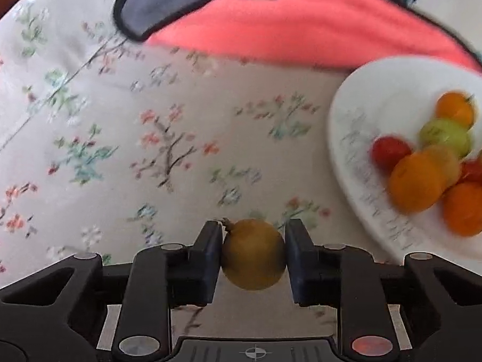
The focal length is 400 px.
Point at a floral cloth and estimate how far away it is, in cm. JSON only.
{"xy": [70, 139], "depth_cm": 22.5}
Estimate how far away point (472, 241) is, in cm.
20.9
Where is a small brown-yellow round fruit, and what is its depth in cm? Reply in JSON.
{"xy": [254, 262], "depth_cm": 12.3}
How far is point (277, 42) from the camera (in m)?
0.290
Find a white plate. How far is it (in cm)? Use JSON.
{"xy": [368, 91], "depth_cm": 27.3}
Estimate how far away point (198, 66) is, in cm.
28.2
